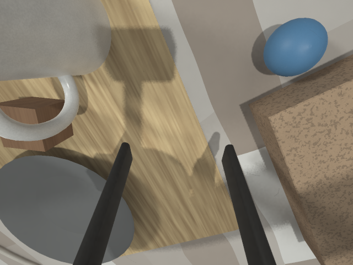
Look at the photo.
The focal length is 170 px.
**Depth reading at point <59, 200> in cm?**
Around 20.5 cm

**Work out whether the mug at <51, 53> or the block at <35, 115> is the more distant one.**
The block

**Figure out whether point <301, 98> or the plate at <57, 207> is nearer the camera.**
Point <301, 98>

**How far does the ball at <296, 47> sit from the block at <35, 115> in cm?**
Around 18.9 cm

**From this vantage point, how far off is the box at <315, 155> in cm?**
Around 11.8 cm

